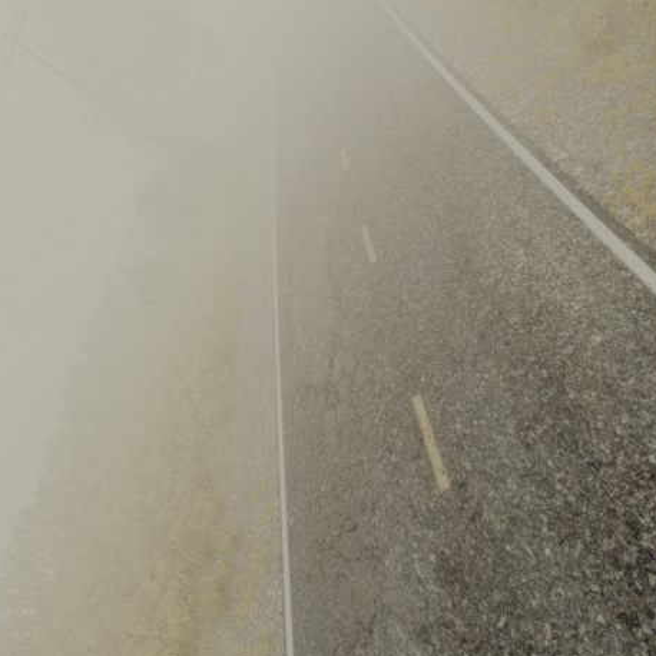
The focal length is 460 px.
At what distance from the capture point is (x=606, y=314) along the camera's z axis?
638cm

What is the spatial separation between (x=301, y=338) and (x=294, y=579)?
18.7 ft

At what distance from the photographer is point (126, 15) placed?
3058 centimetres

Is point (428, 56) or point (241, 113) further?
point (241, 113)

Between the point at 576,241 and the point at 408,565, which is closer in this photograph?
the point at 408,565

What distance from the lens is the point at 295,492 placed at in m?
9.05

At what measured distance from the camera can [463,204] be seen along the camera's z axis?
9711mm

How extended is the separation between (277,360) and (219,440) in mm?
2917

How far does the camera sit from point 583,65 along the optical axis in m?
9.57

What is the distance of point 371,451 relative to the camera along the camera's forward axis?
315 inches

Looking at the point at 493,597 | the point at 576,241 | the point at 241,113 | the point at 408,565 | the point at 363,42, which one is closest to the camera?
the point at 493,597

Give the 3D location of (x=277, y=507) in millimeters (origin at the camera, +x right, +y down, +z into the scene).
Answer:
(-1094, 3818, 9444)

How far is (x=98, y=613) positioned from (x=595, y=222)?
15.3 m

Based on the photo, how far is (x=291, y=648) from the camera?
7250 mm

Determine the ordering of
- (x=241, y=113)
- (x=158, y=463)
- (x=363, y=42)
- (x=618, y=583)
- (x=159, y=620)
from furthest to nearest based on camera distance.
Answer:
(x=241, y=113) → (x=363, y=42) → (x=158, y=463) → (x=159, y=620) → (x=618, y=583)

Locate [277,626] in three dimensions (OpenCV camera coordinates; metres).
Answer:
(-0.92, 5.35, 7.87)

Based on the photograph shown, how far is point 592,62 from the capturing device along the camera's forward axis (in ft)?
31.0

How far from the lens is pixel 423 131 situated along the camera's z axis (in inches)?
490

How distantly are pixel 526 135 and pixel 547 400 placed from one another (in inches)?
236

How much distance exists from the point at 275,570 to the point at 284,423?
3.16 meters

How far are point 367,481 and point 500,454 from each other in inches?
94.1

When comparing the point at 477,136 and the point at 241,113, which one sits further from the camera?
the point at 241,113
